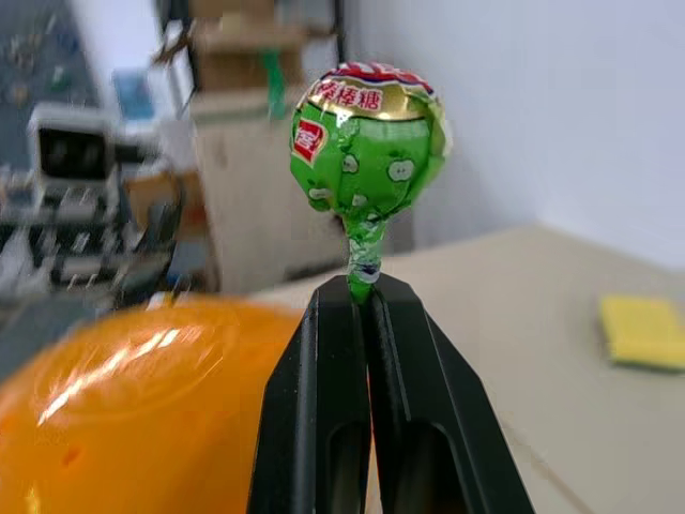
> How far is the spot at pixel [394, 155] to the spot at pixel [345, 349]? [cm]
3.6 centimeters.
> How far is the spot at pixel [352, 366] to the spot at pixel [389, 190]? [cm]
3.3 centimeters.
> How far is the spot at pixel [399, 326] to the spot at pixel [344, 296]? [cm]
1.4 centimeters.
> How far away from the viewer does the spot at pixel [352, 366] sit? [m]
0.065 meters.
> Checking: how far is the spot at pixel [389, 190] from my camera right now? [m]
0.079 meters.
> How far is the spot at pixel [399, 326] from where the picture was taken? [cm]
7.3 centimeters.
